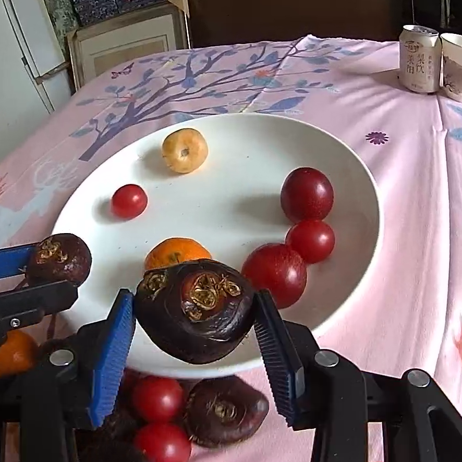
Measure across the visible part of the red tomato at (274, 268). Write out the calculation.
Actual span ~ 3.7 cm
Opposite edges: (254, 250), (302, 293)
Span in pixels = sqrt((302 - 254)**2 + (293 - 250)**2) = 64 px
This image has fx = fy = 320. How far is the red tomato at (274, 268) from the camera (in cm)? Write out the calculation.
Distance from the camera = focal length * actual span / span in pixels = 320 * 3.7 / 64 = 18.5 cm
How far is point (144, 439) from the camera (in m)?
0.132
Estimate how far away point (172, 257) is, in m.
0.192
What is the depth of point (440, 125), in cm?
28.3
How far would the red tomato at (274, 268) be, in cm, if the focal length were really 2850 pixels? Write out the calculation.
Distance from the camera = focal length * actual span / span in pixels = 2850 * 3.7 / 64 = 164.8 cm
